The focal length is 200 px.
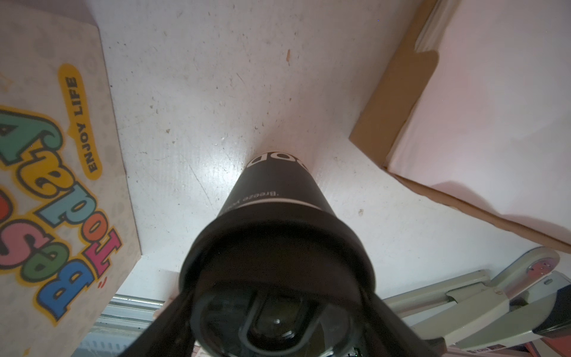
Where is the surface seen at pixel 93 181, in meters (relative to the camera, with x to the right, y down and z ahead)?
(-0.136, 0.003, 0.149)

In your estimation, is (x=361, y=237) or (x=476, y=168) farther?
(x=361, y=237)

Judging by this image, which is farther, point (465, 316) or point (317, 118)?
point (465, 316)

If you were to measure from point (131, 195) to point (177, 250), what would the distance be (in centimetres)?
7.6

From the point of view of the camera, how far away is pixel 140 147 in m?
0.177

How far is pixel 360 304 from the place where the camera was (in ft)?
0.225

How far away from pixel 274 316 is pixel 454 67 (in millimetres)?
160

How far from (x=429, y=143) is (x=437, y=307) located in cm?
22.7

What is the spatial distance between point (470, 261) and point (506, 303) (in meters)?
0.046

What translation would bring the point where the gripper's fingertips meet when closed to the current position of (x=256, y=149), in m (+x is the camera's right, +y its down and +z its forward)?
(-0.018, -0.074, 0.083)

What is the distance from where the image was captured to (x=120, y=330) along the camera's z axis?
28.8cm

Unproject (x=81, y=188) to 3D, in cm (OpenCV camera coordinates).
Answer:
(-13.5, 0.7, 13.9)

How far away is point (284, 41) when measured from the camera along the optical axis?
145 millimetres

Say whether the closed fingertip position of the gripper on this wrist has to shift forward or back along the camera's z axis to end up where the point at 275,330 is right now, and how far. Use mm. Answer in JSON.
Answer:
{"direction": "back", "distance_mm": 21}

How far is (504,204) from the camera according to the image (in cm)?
15.3

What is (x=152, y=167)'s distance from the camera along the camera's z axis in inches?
7.30

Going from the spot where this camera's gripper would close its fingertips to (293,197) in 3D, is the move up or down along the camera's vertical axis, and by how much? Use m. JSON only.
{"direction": "up", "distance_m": 0.043}

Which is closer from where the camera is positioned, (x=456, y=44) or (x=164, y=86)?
(x=456, y=44)

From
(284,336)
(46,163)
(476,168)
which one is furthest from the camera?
(476,168)

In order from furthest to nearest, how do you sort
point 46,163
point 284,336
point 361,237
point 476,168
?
point 361,237 > point 476,168 > point 46,163 > point 284,336

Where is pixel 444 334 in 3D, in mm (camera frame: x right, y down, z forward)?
(186, 160, 219)

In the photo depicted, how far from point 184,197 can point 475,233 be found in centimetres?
31.4

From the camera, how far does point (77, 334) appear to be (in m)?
0.153

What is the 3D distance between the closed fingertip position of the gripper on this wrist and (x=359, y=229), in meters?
0.150

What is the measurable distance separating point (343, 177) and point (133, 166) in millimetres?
196

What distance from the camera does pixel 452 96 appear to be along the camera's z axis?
12.5cm

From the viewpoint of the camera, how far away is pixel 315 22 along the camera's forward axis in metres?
0.141
